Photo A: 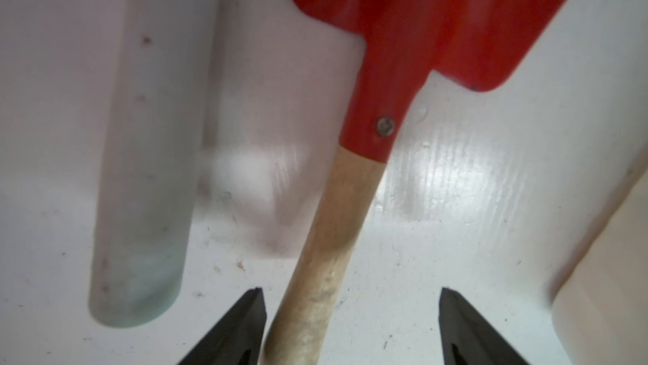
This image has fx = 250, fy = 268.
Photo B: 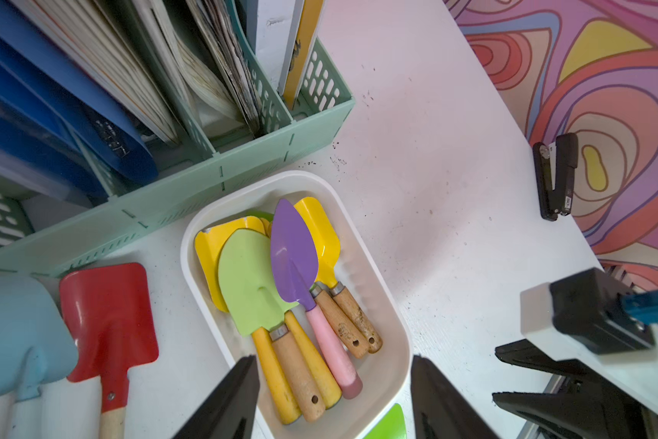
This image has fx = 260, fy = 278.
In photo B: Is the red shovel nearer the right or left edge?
Left.
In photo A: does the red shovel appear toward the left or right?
Right.
